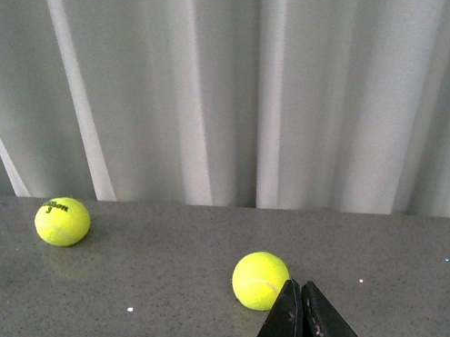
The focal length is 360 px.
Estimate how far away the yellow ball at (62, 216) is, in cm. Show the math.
Real size ≈ 6.6 cm
Endpoints: (62, 198), (62, 245)
Size in the image = 245 - 198 = 47 px
Depth = focal length * real size / size in the image = 360 * 6.6 / 47 = 50.6 cm
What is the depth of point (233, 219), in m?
0.60
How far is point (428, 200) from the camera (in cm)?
65.8
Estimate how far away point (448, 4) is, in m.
0.46
